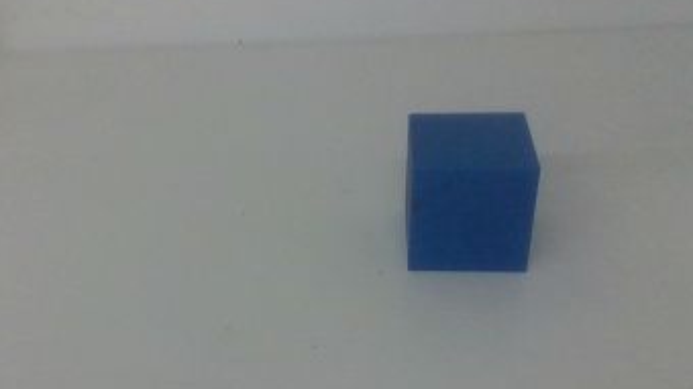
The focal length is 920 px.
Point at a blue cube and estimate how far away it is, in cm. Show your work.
Pixel: (471, 192)
Endpoints: (472, 113), (472, 271)
Size in pixels = 271 - 113 = 158 px
Physical size ≈ 6.7 cm
Distance from the camera = focal length * physical size / size in pixels = 920 * 6.7 / 158 = 39.0 cm
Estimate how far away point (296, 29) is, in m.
0.595
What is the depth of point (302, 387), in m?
0.326
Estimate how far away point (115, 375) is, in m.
0.335
